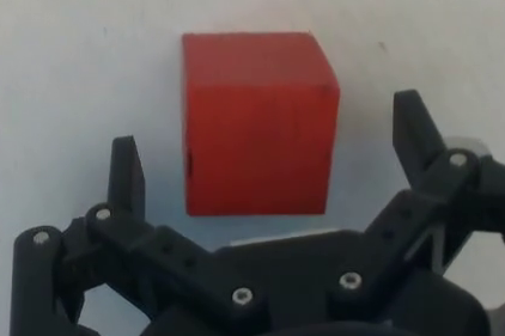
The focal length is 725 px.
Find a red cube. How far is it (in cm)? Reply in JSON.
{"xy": [259, 119], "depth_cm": 23.5}
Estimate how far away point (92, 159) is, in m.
0.298
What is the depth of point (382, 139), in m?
0.296
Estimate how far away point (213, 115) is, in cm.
23.3
